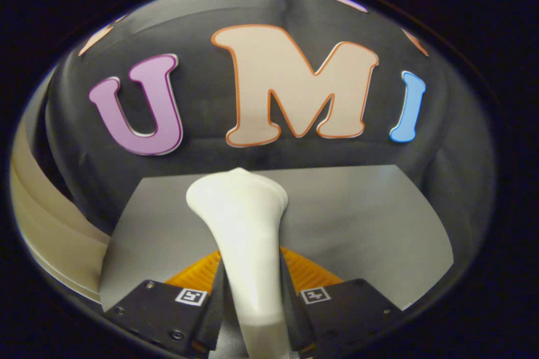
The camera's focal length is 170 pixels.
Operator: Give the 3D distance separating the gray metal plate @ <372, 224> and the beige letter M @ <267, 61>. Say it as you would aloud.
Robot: three hundred forty-nine millimetres
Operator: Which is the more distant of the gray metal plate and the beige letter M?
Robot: the beige letter M
